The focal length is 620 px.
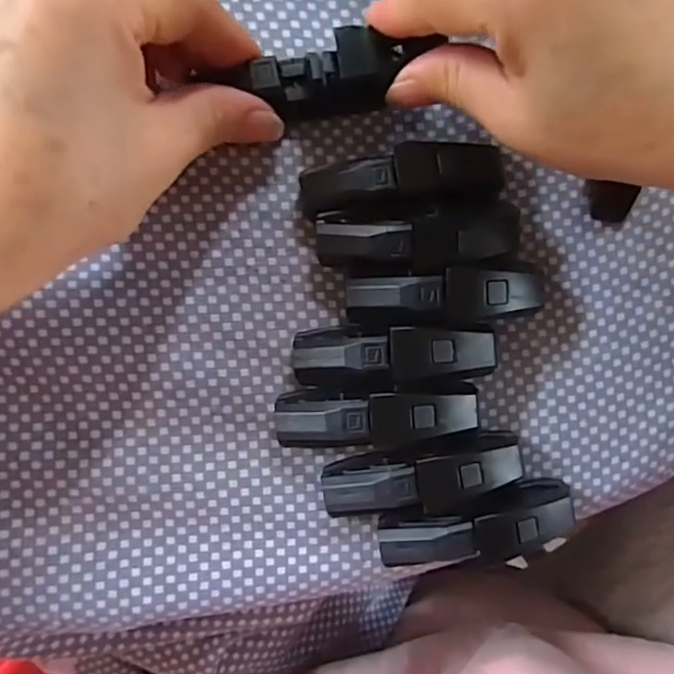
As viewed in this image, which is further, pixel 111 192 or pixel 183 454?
pixel 183 454

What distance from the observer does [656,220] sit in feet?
0.756

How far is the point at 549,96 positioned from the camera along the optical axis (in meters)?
0.161

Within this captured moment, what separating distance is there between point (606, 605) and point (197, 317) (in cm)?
34.8

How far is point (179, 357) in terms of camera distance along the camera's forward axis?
0.228m

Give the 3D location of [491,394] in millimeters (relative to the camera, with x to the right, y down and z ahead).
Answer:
(60, 22, 230)

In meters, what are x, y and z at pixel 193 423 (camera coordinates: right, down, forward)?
(-0.051, 0.032, 0.229)

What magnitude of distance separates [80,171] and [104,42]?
0.033m

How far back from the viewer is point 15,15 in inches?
6.14

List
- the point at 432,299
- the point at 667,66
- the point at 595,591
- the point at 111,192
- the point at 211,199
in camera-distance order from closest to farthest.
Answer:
1. the point at 667,66
2. the point at 111,192
3. the point at 432,299
4. the point at 211,199
5. the point at 595,591

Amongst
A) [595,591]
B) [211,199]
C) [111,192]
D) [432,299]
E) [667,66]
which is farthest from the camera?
[595,591]

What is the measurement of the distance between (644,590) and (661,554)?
0.027m

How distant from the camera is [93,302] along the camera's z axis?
0.749 ft

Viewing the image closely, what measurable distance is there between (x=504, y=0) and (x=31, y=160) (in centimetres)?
12.3

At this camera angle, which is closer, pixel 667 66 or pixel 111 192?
pixel 667 66

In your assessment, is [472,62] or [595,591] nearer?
[472,62]

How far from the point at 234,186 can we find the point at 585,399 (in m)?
0.155

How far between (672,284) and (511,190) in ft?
0.240

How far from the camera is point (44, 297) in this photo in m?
0.226

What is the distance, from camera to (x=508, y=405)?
230 mm

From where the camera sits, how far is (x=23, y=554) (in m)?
0.225

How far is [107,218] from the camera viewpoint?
7.02 inches

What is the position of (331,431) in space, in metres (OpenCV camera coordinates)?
(-0.001, 0.032, 0.210)
